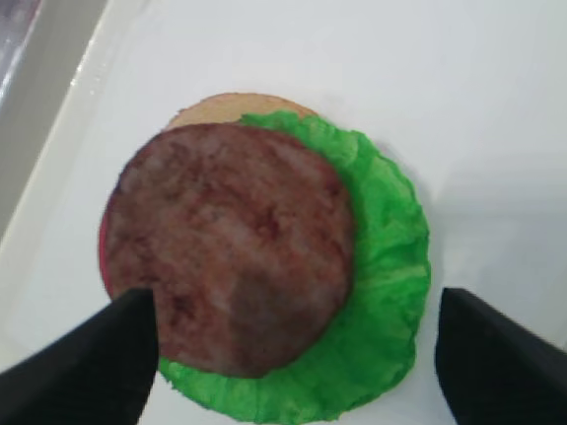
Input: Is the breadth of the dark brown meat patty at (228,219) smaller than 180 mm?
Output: yep
